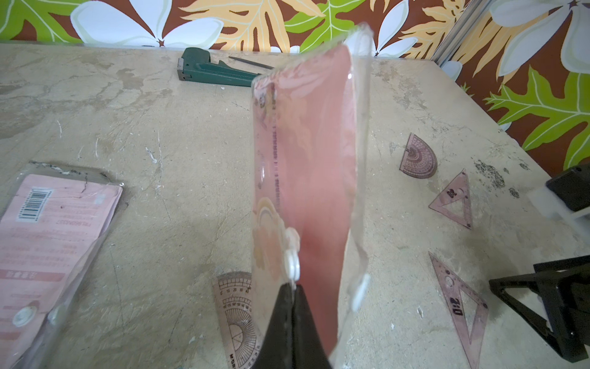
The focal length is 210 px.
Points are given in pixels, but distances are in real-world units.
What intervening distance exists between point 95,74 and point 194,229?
26.8 cm

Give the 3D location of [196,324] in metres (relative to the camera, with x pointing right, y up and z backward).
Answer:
(-0.082, -0.113, -0.175)

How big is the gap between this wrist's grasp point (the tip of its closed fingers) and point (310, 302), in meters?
0.010

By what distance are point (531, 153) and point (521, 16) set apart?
0.291 metres

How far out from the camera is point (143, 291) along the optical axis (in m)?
0.178

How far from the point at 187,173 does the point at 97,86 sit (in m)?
0.186

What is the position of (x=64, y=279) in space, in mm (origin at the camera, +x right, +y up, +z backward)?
(-182, -73, -164)

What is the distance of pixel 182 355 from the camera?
163 millimetres

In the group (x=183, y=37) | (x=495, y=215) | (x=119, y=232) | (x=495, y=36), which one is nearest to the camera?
(x=119, y=232)

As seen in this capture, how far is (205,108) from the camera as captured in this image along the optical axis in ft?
0.992

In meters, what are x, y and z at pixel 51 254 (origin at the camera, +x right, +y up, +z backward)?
(-0.200, -0.057, -0.171)

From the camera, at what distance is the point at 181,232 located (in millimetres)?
209

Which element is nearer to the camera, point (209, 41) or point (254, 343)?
point (254, 343)

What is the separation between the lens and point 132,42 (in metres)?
0.367

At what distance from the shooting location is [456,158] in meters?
0.370

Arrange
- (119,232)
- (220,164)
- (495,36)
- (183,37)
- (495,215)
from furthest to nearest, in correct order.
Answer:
(495,36), (183,37), (495,215), (220,164), (119,232)

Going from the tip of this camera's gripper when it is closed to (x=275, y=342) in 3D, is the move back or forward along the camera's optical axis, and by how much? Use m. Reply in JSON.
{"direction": "back", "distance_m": 0.032}

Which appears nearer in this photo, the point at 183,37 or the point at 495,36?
the point at 183,37

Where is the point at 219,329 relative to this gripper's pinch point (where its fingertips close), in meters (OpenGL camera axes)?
(-0.063, -0.067, -0.081)

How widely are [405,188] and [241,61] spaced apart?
347 mm

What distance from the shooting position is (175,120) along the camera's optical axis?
0.279 meters

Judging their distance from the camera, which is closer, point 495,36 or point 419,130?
point 419,130

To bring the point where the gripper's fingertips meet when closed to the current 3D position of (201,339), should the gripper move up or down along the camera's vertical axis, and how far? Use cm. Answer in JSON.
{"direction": "down", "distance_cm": 7.2}

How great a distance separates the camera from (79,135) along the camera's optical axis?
0.239m

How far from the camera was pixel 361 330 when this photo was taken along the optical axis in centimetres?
19.8

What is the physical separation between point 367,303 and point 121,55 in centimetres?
47.0

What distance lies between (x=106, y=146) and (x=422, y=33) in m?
0.723
